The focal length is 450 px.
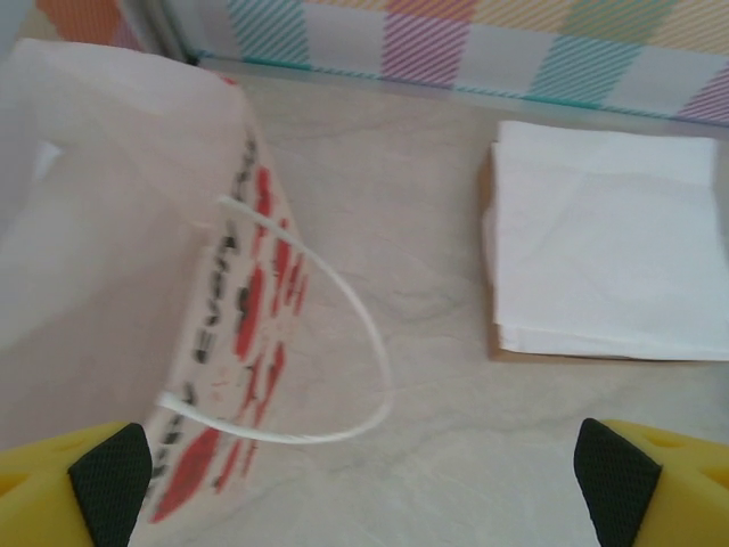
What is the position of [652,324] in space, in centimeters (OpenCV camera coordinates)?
(24.7, 4.1, 37.3)

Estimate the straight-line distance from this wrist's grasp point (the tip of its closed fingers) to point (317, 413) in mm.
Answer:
331

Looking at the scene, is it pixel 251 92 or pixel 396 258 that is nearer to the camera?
pixel 396 258

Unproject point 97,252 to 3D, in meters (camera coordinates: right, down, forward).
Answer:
(-0.174, -0.015, 0.296)

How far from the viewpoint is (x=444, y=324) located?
435mm

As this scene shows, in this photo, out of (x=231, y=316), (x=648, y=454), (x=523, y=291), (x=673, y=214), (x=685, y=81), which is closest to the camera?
(x=648, y=454)

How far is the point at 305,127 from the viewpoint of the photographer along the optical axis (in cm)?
50.6

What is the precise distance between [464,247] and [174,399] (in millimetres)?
353

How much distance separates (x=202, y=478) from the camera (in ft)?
0.79

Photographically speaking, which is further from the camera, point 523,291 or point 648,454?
point 523,291

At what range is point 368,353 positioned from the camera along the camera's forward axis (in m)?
0.43

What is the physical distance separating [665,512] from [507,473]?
36.5 cm

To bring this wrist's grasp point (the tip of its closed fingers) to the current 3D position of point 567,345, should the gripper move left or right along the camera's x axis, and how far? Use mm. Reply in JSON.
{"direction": "right", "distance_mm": 172}

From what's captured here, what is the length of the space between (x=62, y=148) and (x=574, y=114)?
20.43 inches

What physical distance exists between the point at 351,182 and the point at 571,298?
0.807 ft

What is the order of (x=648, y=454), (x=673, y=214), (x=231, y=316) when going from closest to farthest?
(x=648, y=454), (x=231, y=316), (x=673, y=214)

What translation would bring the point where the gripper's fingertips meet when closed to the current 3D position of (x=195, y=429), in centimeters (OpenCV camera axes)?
(-7.4, 3.5, 10.9)

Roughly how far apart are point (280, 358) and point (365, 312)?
0.303 feet

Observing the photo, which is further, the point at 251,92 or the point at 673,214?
the point at 251,92

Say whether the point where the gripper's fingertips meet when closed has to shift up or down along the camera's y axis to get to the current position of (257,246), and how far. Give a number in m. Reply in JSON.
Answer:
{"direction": "up", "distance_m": 0.050}

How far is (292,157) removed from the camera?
0.49 meters

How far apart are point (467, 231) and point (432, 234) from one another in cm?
3.7

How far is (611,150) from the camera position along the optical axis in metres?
0.42

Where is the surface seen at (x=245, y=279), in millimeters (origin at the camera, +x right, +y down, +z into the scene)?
(-57, 2, 227)

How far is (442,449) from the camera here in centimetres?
40.0

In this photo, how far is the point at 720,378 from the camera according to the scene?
1.372 ft

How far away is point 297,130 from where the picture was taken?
1.655 ft
